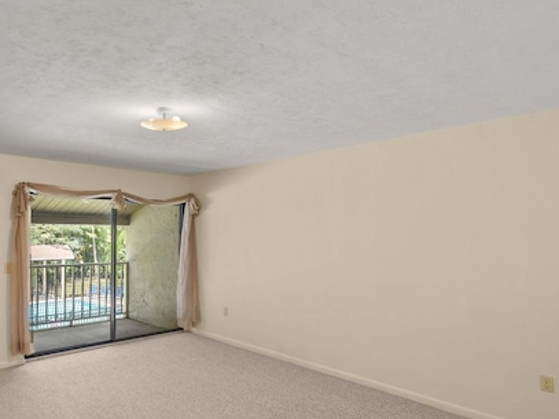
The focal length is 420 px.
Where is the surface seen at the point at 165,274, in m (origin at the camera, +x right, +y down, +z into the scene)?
(-1.76, 1.00, 6.19)

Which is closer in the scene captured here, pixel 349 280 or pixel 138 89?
pixel 138 89

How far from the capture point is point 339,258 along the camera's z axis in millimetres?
4169

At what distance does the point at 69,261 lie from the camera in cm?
607

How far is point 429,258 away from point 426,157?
832 mm

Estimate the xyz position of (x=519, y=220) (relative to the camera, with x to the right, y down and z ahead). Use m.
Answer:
(1.64, 0.09, 3.17)

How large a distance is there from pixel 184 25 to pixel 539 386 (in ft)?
10.4

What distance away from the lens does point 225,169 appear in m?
5.34

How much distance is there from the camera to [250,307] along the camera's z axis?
4953 millimetres

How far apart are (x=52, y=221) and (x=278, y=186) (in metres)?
3.58

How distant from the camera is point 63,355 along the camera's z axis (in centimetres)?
437

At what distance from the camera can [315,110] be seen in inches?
117

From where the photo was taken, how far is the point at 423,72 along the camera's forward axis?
2350 mm

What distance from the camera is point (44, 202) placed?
553 centimetres

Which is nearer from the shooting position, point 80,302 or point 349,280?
point 349,280

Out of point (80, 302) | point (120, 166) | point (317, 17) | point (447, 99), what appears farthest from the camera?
point (80, 302)

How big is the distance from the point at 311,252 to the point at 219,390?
5.49ft

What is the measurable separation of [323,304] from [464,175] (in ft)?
5.74

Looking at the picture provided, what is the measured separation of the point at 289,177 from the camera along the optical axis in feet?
15.3

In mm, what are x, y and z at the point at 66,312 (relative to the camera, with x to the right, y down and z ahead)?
(-3277, 1583, 5933)

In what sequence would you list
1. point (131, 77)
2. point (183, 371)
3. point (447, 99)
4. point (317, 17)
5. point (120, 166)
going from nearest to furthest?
point (317, 17)
point (131, 77)
point (447, 99)
point (183, 371)
point (120, 166)

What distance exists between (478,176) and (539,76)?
1.02 metres

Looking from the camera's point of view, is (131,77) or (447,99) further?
(447,99)
